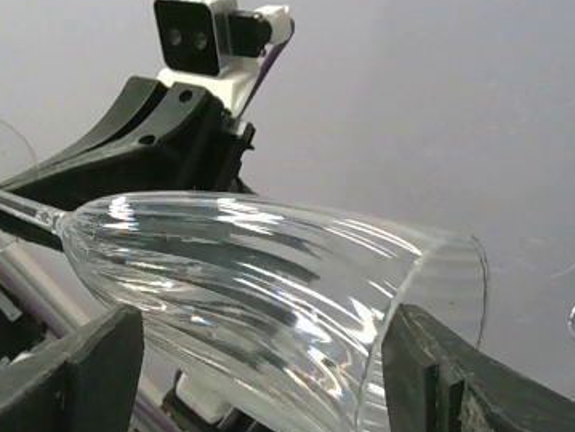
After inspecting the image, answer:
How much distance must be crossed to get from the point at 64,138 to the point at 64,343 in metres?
0.706

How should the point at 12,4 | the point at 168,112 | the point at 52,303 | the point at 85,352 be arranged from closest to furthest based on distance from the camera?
1. the point at 85,352
2. the point at 168,112
3. the point at 12,4
4. the point at 52,303

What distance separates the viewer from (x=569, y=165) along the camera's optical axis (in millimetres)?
803

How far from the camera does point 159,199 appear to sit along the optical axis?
0.178 m

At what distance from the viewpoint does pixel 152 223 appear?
177 mm

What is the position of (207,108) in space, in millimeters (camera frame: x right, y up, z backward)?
(-40, 53, -316)

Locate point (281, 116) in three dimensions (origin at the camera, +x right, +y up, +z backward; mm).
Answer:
(-8, 121, -774)

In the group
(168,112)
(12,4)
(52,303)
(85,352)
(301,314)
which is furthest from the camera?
(52,303)

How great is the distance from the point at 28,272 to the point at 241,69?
544mm

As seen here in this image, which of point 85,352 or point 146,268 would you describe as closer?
point 85,352

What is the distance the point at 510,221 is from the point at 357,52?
0.294m

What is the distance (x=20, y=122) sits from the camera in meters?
0.762

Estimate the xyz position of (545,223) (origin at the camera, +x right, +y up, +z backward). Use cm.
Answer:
(33.7, -1.0, -81.8)

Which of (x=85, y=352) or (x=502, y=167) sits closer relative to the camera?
(x=85, y=352)

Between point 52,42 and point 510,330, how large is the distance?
689 mm

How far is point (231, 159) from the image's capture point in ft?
1.092

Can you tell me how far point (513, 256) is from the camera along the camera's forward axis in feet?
2.710

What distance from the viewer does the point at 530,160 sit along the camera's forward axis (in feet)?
2.621

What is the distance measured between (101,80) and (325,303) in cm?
66.7

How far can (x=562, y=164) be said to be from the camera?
0.802m

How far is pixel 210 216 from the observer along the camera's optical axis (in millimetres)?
171

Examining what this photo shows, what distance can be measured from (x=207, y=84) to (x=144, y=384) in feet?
1.960
